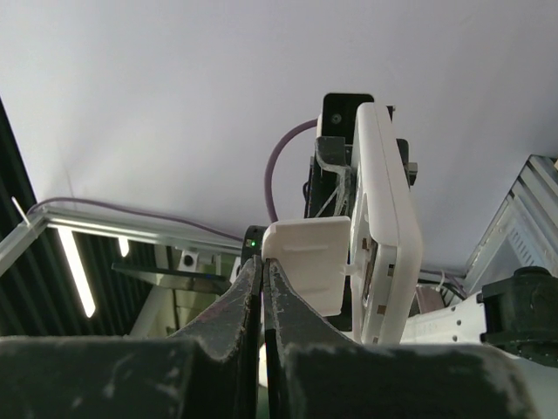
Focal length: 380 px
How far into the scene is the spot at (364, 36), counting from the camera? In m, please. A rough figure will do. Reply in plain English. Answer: The distance between the lens and the spot at (364, 36) is 0.53 m.
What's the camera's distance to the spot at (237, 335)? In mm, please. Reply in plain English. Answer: Measured from the camera, the spot at (237, 335) is 75 mm away.
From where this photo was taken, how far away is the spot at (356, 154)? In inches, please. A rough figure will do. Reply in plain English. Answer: In this image, the depth of the spot at (356, 154) is roughly 8 in.
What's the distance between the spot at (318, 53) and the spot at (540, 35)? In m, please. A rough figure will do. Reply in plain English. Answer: In the real scene, the spot at (318, 53) and the spot at (540, 35) are separated by 0.30 m, point to point.
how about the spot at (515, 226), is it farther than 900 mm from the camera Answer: No.
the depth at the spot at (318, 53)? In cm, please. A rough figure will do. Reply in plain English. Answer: Seen from the camera, the spot at (318, 53) lies at a depth of 55 cm.
